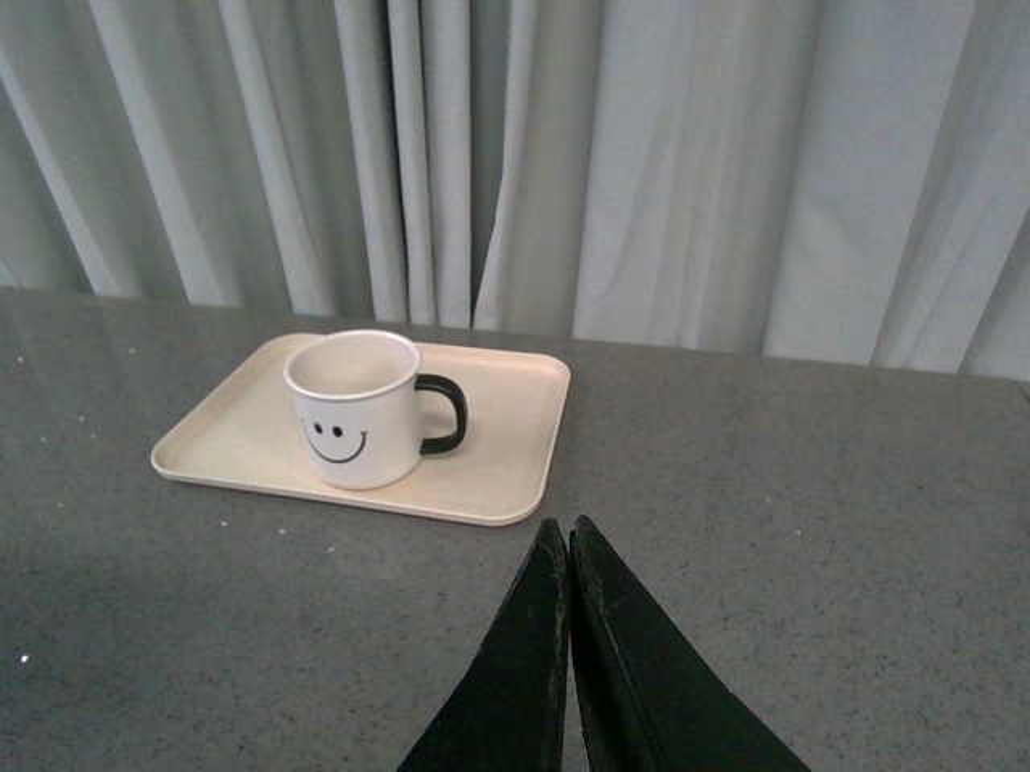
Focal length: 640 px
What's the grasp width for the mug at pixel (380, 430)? 10.9 cm.
